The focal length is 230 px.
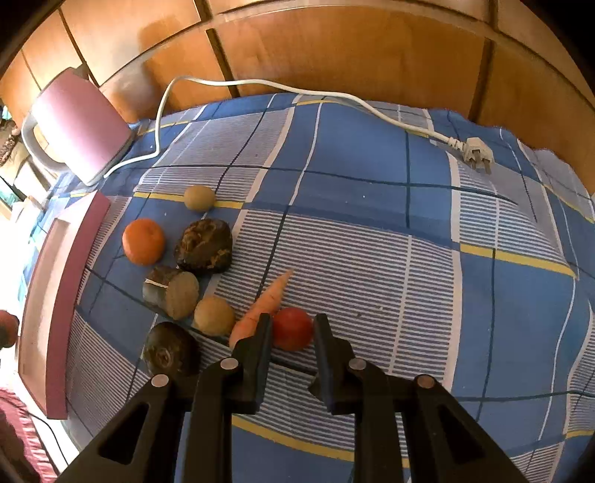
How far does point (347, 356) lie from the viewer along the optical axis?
8.5cm

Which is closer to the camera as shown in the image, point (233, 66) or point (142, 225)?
point (142, 225)

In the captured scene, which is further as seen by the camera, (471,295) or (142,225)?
(142,225)

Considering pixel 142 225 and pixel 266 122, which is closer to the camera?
pixel 142 225

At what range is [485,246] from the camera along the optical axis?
13.2 cm

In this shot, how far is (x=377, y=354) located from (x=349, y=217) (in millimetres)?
100

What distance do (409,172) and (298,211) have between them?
0.101m

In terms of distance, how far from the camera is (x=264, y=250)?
0.550 feet

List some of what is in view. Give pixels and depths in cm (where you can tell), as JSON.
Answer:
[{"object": "plug", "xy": [477, 152]}, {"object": "pink kettle", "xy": [77, 123]}, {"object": "small red fruit", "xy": [292, 332], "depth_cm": 11.9}, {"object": "carrot", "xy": [269, 297], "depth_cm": 13.9}]

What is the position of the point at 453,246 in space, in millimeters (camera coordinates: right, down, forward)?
(121, -10, 143)

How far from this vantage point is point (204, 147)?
9.68 inches

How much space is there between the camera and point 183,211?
20.1cm

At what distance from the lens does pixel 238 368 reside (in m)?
0.074

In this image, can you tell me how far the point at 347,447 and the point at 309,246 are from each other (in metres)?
0.138

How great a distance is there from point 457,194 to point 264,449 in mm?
226

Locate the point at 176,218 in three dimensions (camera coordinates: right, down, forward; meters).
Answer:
(-0.113, -0.040, 0.199)

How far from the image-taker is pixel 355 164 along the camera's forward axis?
0.616ft

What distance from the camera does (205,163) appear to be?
0.229 m
